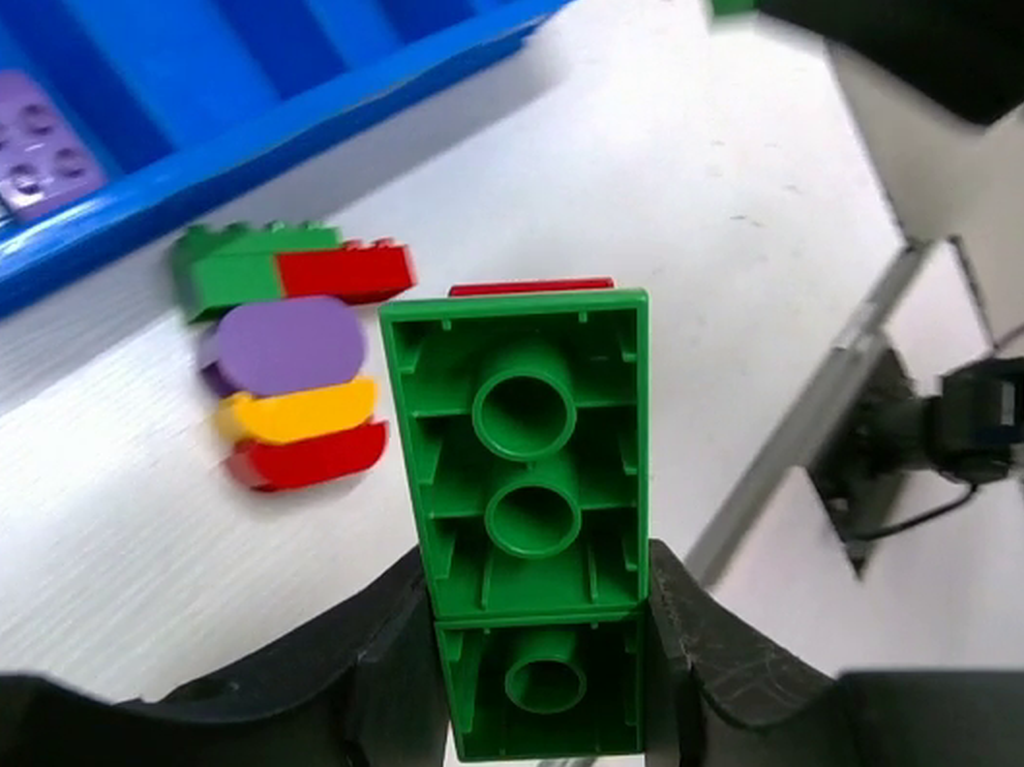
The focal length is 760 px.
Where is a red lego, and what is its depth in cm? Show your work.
Location: (355, 272)
Edges: (343, 245), (346, 303)
Span in pixels = sqrt((346 - 343)^2 + (303 - 245)^2) = 58 px
Real span: about 2.5 cm
Depth = focal length * real span / span in pixels = 760 * 2.5 / 58 = 32.8 cm
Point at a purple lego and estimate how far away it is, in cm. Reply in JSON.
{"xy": [30, 152], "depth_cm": 26.4}
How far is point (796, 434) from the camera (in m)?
0.601
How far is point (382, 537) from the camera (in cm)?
36.5
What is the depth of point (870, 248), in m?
0.710
